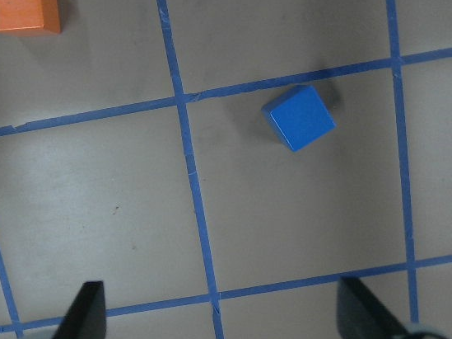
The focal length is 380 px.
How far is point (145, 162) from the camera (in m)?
0.435
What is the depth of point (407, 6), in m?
0.404
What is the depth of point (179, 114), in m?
0.426
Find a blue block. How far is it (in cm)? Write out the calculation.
Position in the image: (297, 115)
Edges: (275, 131), (322, 102)
Apparent size = √((322 − 275)² + (131 − 102)²) = 55 px
Real size ≈ 5.3 cm
Depth = focal length × real size / apparent size = 380 × 5.3 / 55 = 36.6 cm
